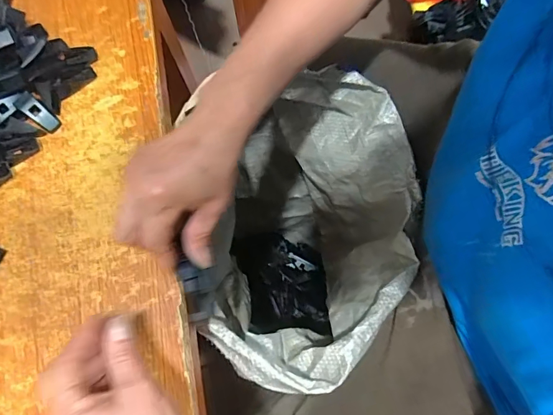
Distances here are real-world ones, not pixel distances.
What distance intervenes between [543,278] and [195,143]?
0.25 meters

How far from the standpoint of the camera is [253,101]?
309 mm

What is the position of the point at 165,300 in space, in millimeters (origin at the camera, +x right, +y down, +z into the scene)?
(-95, 79, 352)

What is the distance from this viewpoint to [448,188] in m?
0.39

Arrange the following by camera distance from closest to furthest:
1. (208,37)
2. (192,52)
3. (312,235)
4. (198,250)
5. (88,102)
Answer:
1. (198,250)
2. (88,102)
3. (312,235)
4. (192,52)
5. (208,37)

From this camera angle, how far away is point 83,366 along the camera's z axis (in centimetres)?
29.1

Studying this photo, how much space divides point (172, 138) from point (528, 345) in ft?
0.92

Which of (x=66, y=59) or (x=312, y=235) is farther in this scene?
(x=312, y=235)

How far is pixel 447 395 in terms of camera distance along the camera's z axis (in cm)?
41.1

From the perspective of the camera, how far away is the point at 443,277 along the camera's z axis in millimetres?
427

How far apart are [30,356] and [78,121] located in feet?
0.70

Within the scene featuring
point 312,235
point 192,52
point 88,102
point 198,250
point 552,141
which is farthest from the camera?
point 192,52

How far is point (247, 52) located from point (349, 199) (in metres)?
0.29

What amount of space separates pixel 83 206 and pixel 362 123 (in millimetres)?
327

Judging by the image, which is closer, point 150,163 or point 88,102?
point 150,163

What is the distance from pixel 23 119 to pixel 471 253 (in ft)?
1.40

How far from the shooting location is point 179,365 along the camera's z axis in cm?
34.2

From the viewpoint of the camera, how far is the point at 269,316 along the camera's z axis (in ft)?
2.91

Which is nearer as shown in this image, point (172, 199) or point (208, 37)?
point (172, 199)

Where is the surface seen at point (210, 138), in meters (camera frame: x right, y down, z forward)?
(-0.048, -0.050, 0.301)

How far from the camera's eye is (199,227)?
32.5cm

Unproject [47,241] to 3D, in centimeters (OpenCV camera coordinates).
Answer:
(-20.5, 3.0, 36.8)

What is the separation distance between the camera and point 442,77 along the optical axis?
19.43 inches
